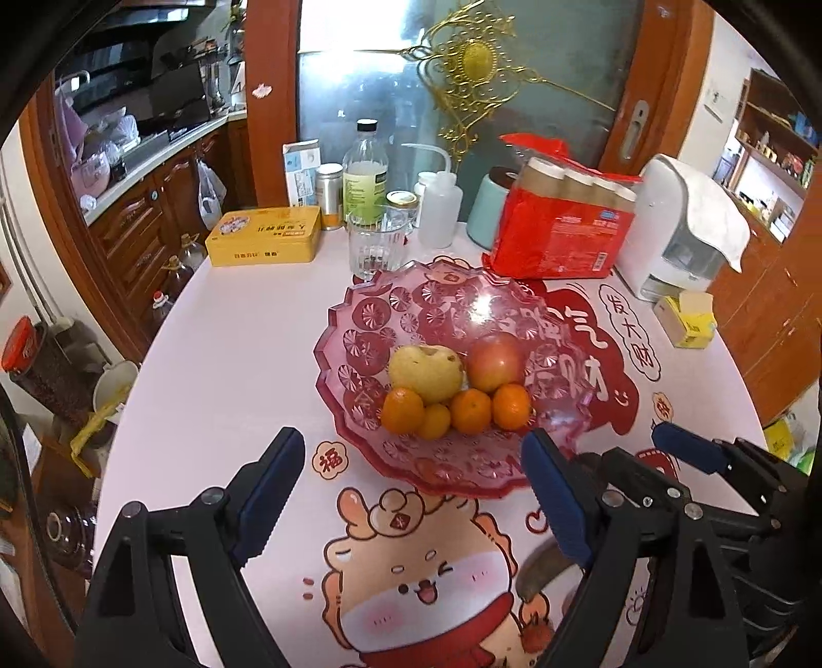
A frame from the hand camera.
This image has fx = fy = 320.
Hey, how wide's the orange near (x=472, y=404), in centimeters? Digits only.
3.9

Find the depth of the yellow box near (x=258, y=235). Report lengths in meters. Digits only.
0.418

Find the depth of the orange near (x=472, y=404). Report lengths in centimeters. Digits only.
29.4

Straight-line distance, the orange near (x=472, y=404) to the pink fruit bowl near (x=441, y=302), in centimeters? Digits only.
14.3

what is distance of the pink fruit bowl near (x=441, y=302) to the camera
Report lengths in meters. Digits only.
0.383

